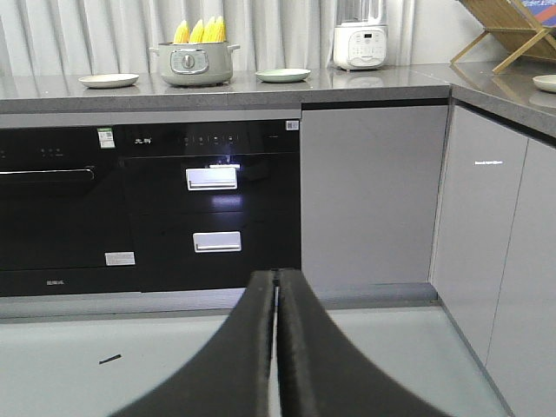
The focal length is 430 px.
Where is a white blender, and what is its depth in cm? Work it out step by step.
Location: (361, 28)
Edges: (334, 35), (387, 35)
Span in the image = 387 − 334 = 53 px
Physical span ≈ 20.8 cm
Depth = focal length × physical span / span in the image = 430 × 20.8 / 53 = 168.8 cm
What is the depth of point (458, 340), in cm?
145.7
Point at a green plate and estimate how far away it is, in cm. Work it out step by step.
Location: (273, 76)
Edges: (255, 75), (307, 75)
Span in the image = 307 − 255 = 52 px
Physical span ≈ 18.0 cm
Depth = focal length × physical span / span in the image = 430 × 18.0 / 52 = 148.8 cm
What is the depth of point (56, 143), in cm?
138.6
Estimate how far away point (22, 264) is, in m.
1.55
